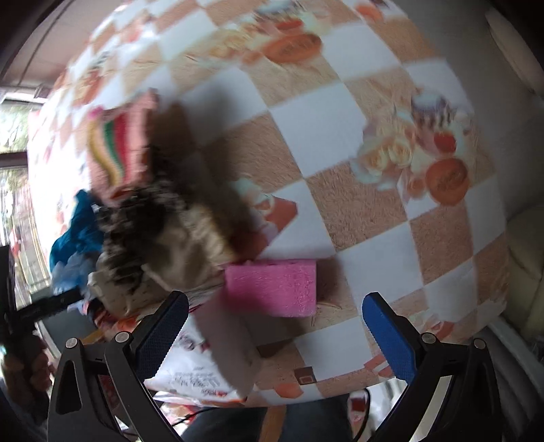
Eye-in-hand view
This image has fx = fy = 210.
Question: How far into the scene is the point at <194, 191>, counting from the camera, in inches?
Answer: About 5.6in.

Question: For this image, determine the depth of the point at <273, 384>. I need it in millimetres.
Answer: Depth: 190mm.

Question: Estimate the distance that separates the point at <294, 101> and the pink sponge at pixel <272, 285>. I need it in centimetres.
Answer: Somewhere around 14.2cm.

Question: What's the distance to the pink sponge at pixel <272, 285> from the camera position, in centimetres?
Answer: Somewhere near 15.1cm.

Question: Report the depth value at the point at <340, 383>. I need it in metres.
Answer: Depth: 0.175m.

